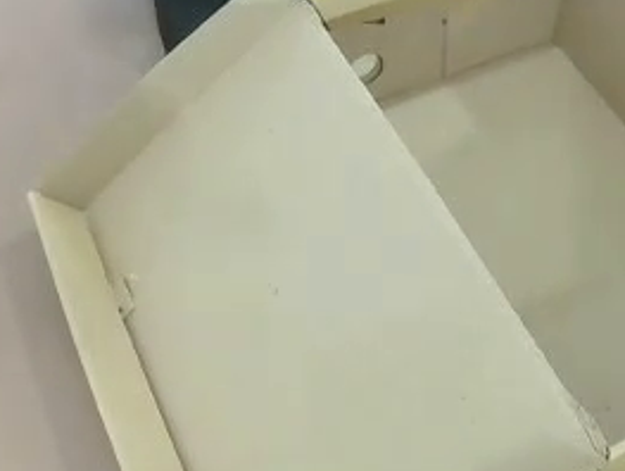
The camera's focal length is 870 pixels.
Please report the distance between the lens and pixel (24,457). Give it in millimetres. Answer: 499mm
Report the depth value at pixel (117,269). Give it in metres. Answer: 0.535m
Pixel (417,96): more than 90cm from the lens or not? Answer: No
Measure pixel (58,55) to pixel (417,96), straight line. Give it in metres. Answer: 0.302m
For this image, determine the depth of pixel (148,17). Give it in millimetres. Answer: 691mm
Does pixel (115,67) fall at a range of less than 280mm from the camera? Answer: No
